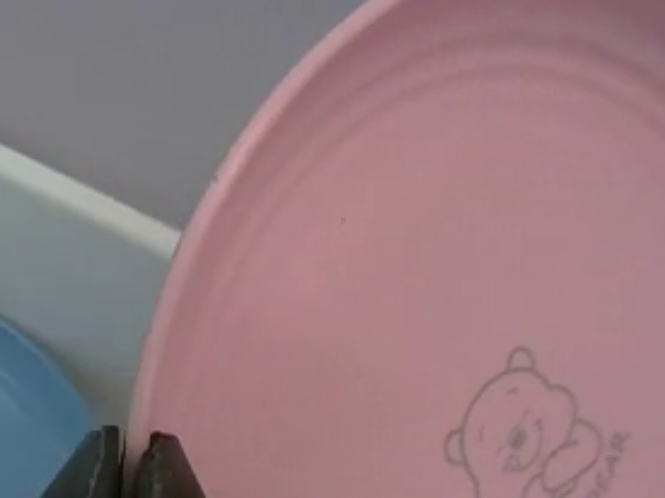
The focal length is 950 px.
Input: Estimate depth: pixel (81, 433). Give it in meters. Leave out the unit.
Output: 0.367
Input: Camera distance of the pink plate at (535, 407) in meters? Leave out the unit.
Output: 0.197
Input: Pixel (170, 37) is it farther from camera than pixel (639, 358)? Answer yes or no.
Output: Yes.
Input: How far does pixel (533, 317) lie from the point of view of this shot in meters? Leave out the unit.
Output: 0.195
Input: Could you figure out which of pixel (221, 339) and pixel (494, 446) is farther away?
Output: pixel (494, 446)
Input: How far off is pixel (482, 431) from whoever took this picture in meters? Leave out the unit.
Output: 0.190
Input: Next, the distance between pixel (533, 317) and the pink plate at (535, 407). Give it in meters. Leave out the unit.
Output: 0.018
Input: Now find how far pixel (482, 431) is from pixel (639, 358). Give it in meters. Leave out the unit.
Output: 0.043
